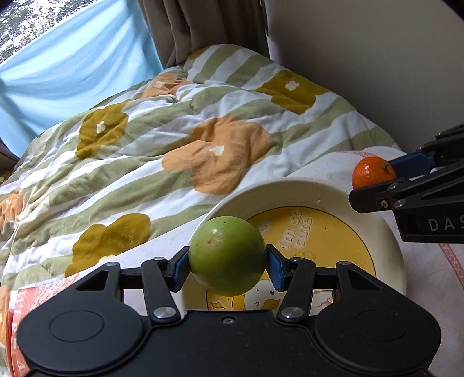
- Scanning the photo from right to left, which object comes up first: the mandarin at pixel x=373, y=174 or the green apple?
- The mandarin.
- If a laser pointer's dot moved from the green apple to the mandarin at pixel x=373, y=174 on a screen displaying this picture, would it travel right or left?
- Right.
